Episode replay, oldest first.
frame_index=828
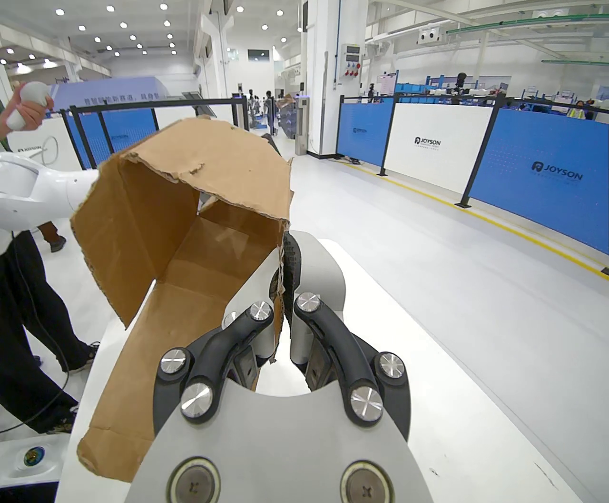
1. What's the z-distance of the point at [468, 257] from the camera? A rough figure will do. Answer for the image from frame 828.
1.8 metres
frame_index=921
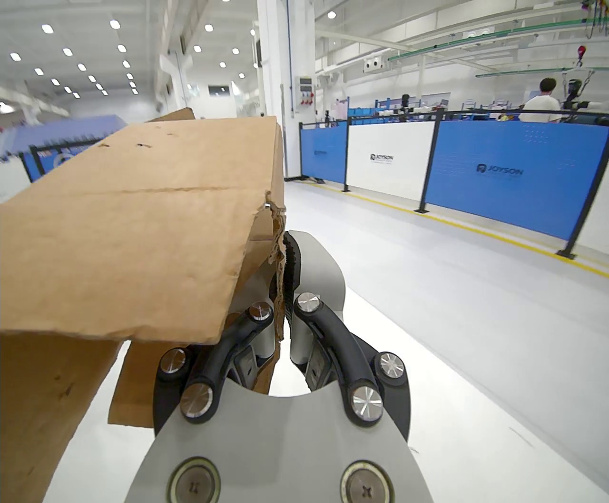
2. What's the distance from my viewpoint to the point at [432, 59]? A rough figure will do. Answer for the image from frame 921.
4.3 metres
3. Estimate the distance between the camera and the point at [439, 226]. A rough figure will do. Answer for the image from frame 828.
2.2 metres
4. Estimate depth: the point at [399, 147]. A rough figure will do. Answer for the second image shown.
2.8 metres
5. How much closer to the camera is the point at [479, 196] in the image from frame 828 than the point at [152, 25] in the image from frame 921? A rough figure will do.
1.6 metres
